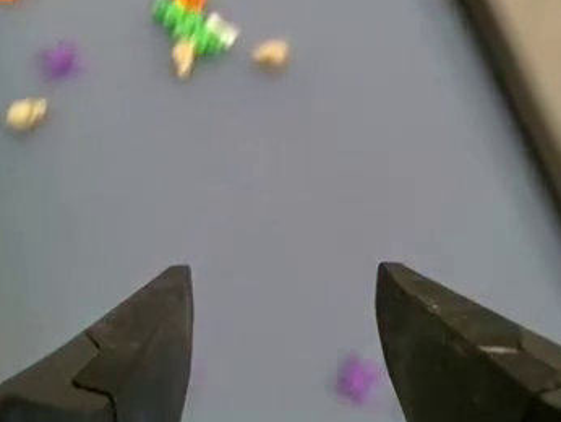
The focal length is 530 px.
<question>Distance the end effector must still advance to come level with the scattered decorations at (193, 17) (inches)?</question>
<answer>11.4 in from the fingertips.</answer>
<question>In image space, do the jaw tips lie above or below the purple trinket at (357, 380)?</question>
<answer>The jaw tips appear above the purple trinket at (357, 380) in the image.</answer>
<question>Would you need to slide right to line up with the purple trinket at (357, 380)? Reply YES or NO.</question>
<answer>YES</answer>
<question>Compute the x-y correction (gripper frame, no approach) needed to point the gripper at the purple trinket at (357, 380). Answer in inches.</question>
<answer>The gripper should go 2.5 in right and 5.8 in down.</answer>
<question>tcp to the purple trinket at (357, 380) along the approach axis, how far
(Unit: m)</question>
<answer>That'd be 0.156 m.</answer>
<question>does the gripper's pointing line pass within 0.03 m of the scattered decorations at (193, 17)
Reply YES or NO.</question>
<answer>NO</answer>
